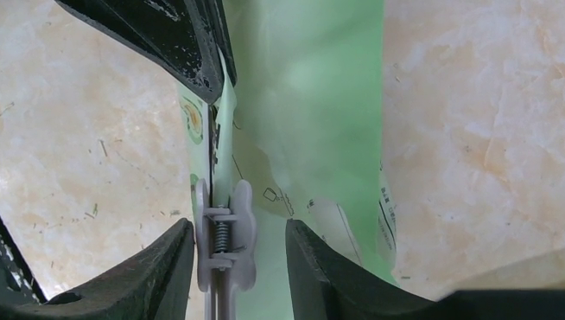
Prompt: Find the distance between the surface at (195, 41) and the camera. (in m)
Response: Somewhere near 0.147 metres.

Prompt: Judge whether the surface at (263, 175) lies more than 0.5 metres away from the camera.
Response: no

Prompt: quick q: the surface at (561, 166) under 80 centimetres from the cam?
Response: yes

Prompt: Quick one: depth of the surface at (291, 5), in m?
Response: Somewhere near 0.178 metres.

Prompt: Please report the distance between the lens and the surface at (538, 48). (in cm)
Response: 33.7 centimetres from the camera.

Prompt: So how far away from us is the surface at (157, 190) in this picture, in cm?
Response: Somewhere near 34.3 centimetres.

